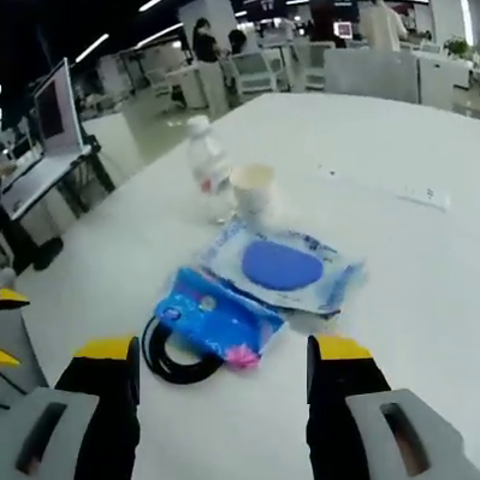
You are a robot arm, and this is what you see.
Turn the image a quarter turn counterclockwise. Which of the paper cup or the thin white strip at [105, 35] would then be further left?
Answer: the thin white strip
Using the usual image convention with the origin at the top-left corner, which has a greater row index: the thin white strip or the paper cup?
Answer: the paper cup
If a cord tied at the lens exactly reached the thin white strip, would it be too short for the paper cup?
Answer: no
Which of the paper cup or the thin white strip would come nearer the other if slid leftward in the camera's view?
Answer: the paper cup
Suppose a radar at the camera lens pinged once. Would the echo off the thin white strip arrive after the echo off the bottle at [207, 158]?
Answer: yes
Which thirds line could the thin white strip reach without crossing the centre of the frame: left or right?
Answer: left
